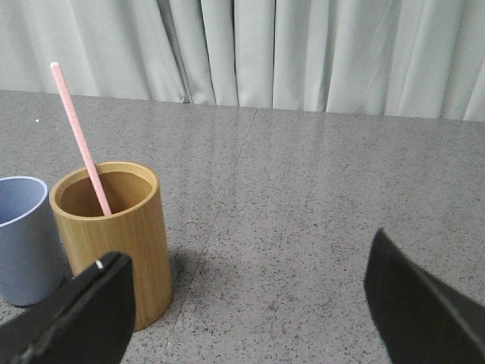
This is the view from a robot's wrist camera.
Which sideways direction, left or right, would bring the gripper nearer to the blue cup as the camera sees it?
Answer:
left
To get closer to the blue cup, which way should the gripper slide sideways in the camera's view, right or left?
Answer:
left
